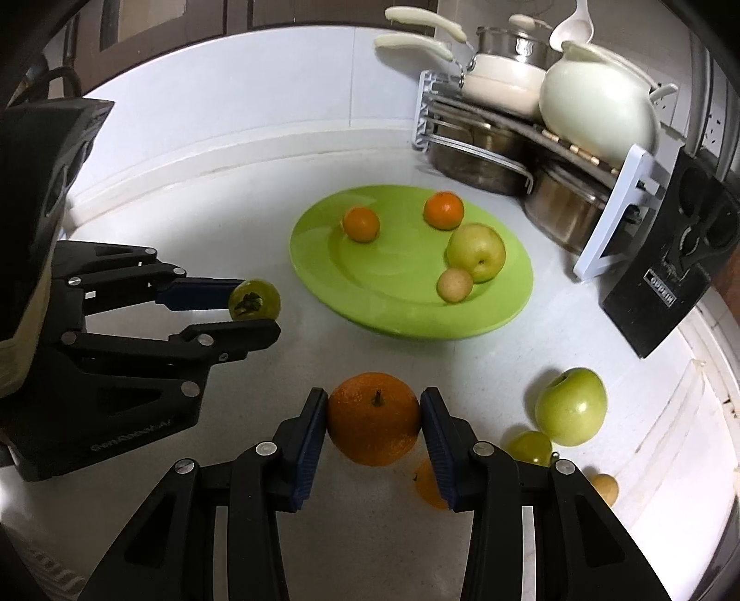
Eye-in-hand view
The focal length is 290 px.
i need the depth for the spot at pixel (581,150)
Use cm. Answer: 19.8 cm from the camera.
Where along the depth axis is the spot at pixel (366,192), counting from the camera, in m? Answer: Estimated at 0.300 m.
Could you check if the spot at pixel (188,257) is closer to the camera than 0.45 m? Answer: yes
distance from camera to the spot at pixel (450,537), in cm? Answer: Maybe 11.3 cm.
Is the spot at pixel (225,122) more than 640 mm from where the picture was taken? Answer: no
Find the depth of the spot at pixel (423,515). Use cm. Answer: Looks like 12.2 cm.
